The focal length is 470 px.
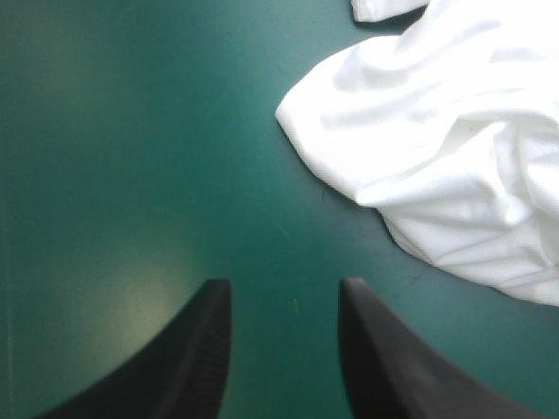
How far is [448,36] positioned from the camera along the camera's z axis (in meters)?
0.27

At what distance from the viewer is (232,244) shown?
29.3 centimetres

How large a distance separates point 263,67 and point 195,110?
0.170 feet

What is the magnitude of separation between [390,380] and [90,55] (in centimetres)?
30.2

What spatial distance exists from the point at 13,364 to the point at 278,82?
0.25 meters

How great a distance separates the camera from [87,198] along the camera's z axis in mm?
304

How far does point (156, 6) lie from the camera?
0.997 feet

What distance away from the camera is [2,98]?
1.026 ft

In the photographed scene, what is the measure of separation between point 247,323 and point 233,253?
0.04 m

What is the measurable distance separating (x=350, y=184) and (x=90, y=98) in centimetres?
18.0

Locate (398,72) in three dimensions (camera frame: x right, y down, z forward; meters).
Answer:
(0.069, -0.079, 0.267)

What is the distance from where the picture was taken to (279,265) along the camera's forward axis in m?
0.29

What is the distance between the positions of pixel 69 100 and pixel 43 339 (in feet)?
0.51

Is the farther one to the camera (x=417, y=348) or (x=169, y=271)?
(x=169, y=271)

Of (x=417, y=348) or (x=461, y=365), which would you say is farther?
(x=461, y=365)

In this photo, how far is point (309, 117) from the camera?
0.936 feet

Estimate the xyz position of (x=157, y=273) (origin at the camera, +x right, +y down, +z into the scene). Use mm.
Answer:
(-77, 40, 298)

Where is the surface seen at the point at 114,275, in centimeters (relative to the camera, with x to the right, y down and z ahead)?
(-10.4, 4.1, 30.1)

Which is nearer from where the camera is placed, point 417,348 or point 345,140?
point 417,348

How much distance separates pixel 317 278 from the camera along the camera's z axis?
0.29 m

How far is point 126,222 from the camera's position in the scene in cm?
30.1
